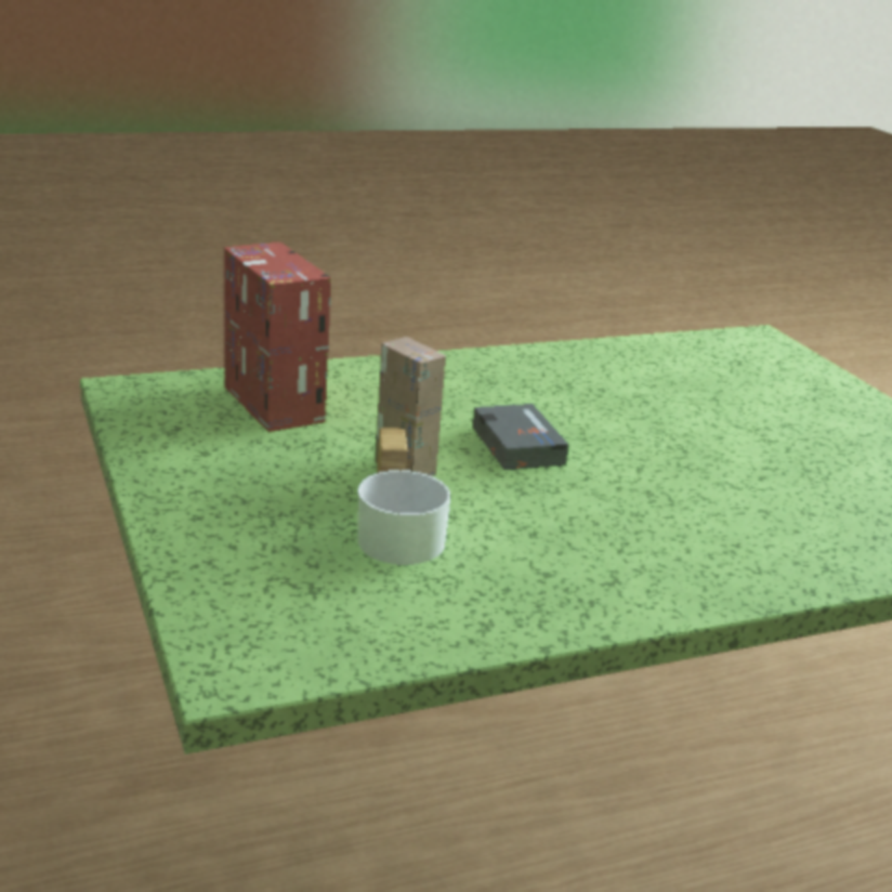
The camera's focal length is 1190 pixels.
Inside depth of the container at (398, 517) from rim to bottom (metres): 0.048m
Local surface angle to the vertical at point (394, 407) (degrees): 0°
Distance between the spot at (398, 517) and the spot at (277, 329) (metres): 0.286m
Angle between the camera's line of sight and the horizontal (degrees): 26°
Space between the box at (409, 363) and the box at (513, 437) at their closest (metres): 0.071m
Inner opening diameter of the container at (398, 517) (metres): 0.077m
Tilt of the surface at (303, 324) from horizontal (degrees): 90°
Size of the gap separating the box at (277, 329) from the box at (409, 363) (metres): 0.099m
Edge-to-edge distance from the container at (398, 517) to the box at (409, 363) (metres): 0.070m
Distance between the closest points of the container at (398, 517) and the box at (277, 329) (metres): 0.206m
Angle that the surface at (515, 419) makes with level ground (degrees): 0°
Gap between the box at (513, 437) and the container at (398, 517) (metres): 0.142m
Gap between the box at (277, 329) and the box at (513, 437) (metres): 0.157m
